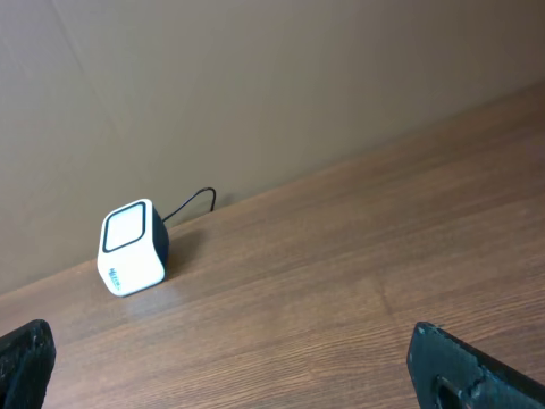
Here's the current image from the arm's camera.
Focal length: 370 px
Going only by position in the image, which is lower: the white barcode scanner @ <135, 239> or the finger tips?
the finger tips
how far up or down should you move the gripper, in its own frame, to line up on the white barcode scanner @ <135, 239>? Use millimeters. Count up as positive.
-188
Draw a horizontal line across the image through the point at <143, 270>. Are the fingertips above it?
no
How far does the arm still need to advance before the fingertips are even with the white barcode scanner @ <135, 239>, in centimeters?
37.4
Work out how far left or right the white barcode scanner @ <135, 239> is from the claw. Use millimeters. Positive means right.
-136
